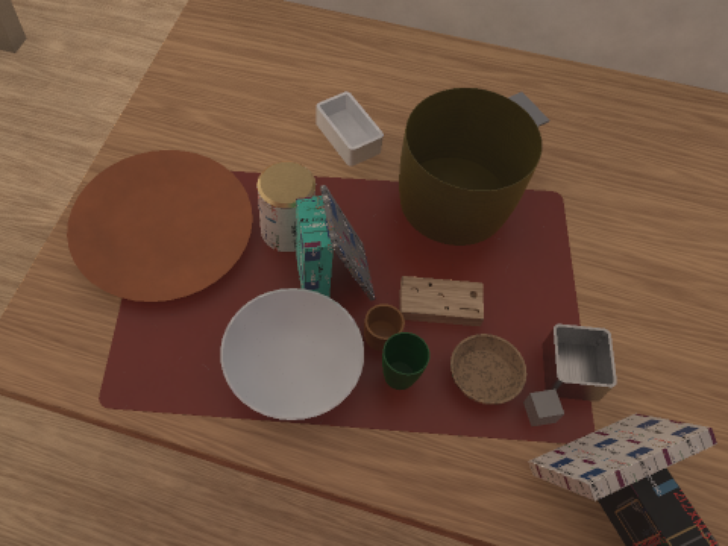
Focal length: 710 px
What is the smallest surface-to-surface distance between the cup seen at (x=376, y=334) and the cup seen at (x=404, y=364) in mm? 8
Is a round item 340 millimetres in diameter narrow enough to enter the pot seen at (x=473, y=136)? no
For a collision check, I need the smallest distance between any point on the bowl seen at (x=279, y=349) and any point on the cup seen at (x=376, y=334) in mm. 14
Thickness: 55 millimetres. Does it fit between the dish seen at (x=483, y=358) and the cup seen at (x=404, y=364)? no
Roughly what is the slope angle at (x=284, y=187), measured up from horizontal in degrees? 0
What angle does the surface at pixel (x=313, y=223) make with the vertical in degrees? 90
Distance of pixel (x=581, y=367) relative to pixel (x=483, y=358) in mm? 121
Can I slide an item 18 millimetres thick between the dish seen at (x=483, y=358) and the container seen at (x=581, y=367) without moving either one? yes
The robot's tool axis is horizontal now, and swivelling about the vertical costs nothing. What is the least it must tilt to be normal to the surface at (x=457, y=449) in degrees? 90
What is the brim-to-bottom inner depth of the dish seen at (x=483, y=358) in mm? 19
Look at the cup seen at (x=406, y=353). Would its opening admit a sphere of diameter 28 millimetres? yes
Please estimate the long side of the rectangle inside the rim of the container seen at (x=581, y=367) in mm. 69
